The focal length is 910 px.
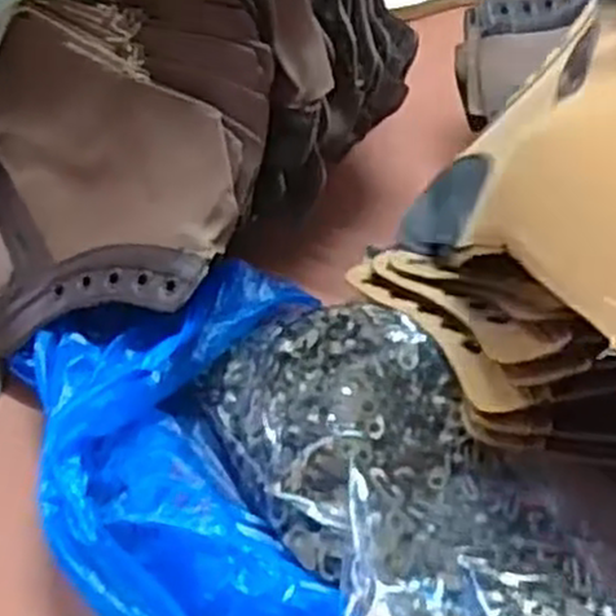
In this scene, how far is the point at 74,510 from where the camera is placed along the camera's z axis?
1.188ft

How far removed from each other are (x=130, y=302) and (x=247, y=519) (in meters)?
0.111

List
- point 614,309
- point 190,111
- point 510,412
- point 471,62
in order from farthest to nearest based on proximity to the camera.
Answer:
point 471,62, point 190,111, point 510,412, point 614,309

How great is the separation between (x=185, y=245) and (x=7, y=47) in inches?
6.34

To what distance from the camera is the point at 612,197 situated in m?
0.304

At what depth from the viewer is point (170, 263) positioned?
42.0 cm

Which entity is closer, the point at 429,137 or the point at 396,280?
the point at 396,280

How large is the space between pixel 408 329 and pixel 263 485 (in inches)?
3.88

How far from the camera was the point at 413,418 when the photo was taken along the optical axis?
42.1 centimetres

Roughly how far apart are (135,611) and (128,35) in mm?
264

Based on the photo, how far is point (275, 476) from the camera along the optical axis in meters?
0.399

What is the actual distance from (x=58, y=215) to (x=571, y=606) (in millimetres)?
291

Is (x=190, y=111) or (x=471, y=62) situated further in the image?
(x=471, y=62)

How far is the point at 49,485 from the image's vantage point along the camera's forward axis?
14.51 inches

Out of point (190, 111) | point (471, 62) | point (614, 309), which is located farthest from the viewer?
point (471, 62)

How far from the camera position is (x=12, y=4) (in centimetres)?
45.6

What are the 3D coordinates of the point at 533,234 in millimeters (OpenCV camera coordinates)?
(78, -26, 326)

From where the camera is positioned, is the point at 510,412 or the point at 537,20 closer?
the point at 510,412

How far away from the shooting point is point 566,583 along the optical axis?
1.286 feet

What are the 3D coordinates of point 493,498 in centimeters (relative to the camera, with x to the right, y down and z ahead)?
(7.9, 8.1, 41.7)

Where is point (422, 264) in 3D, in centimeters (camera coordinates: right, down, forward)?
(5.6, -2.2, 46.0)

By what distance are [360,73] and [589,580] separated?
26.0 cm

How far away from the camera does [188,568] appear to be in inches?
13.90
